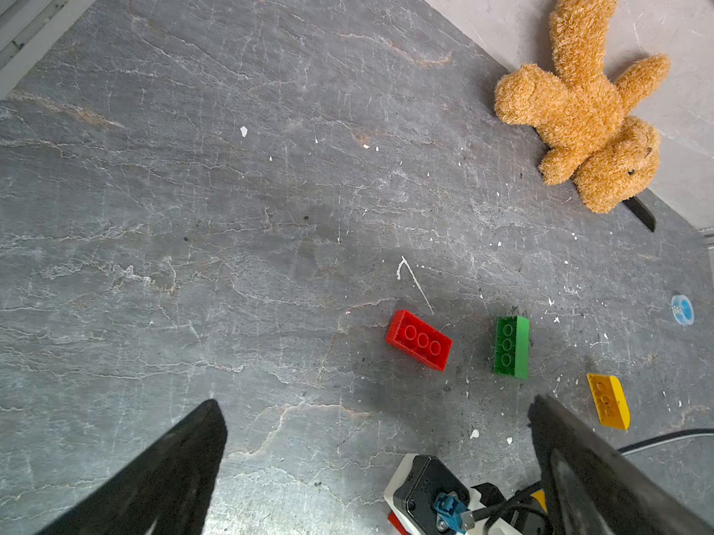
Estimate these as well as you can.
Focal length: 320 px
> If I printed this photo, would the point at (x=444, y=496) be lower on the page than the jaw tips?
Yes.
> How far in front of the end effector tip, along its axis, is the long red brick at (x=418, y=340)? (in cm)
Around 17.4 centimetres to go.
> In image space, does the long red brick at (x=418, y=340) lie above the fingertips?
Yes.
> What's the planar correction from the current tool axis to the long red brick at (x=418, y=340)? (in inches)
You'd move 1.6 inches to the right and 5.3 inches down.
